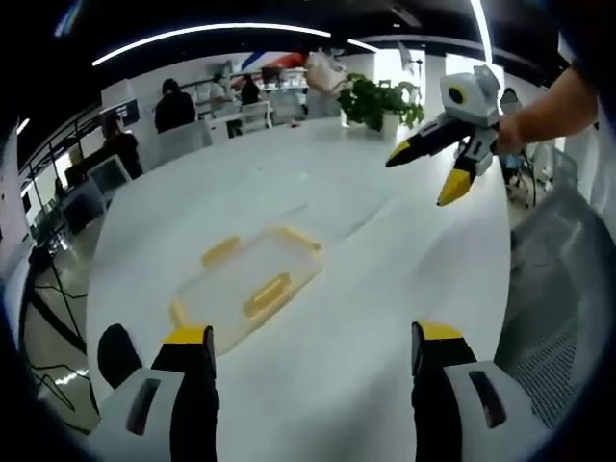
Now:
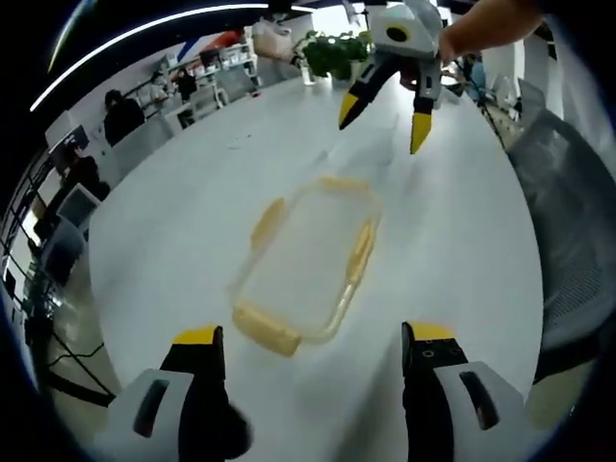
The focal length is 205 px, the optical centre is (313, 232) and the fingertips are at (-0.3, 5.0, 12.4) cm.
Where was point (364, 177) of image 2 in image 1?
[327, 235]
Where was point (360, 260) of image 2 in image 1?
[264, 306]
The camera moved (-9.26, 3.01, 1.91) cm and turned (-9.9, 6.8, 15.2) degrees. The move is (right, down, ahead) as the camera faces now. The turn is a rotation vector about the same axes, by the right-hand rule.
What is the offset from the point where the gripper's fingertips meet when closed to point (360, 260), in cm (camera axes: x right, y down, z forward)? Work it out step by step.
Same point in image 1: (264, 306)
Lens distortion: small
Corrected for the turn = (264, 306) rotated by (9.9, -6.8, -15.2) degrees = (257, 283)
Shift in x = 257 - 360 = -103 px
Pixels from centre = 257 - 313 = -56 px
Depth = (focal length * move right - pixels from centre * move ahead) / shift = (205 * (-9.26) - (-56) * 1.91) / (-103) = (-1898.3 - (-106.96)) / (-103) = -1791.34 / (-103) = 17.4 cm
Right of the camera ~ 4.1 cm
Down from the camera ~ 2.5 cm
From the fingertips = (right, down, depth) - fingertips = (4.1, 2.5, 17.4) - (-0.3, 5.0, 12.4) = (4.4, -2.5, 5.0) cm
Is that point where the fingertips would close? no
